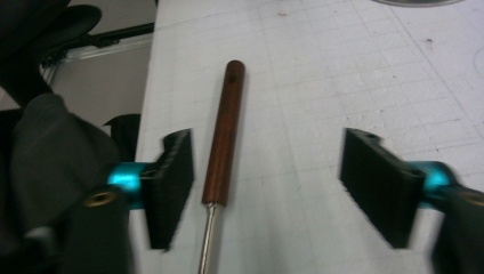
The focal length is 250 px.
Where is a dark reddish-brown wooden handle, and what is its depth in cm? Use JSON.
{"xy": [225, 134], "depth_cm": 18.2}
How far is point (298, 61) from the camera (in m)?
0.23
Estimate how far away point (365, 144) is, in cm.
8.1
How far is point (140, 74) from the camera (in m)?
1.19
